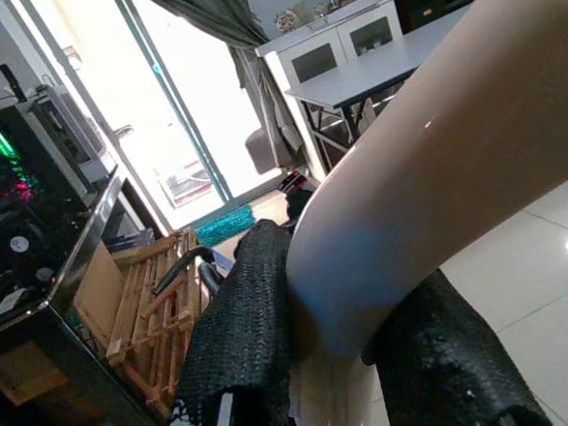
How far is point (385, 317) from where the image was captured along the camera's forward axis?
6.6 centimetres

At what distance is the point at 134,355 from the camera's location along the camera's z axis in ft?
3.541

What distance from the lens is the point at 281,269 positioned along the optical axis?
0.069m

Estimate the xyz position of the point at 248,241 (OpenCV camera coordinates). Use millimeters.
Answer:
(-7, 6, 78)

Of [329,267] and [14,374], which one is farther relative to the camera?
[14,374]

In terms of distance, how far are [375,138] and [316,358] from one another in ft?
0.137

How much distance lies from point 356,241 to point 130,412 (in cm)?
118.6

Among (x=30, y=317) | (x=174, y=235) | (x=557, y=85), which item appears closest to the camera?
(x=557, y=85)

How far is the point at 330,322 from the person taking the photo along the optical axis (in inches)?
2.68

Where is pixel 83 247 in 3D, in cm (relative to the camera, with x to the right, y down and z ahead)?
(-59.7, 10.2, 118.3)

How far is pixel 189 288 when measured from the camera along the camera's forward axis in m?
1.146

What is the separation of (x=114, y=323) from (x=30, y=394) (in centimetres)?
25.9

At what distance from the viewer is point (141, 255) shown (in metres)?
1.432

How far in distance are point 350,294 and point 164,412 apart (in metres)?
1.240

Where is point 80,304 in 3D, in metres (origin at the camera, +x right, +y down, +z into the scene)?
(-0.540, 0.243, 1.056)

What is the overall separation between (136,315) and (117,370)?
0.493ft

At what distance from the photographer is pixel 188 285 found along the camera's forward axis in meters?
1.167

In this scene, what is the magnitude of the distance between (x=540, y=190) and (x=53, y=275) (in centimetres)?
112.0

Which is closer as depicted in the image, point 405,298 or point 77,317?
point 405,298

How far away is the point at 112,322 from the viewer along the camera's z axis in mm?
1179

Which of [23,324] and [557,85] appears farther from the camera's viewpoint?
[23,324]

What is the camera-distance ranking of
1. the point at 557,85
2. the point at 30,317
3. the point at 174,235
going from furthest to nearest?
the point at 174,235
the point at 30,317
the point at 557,85

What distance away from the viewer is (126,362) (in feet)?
3.387
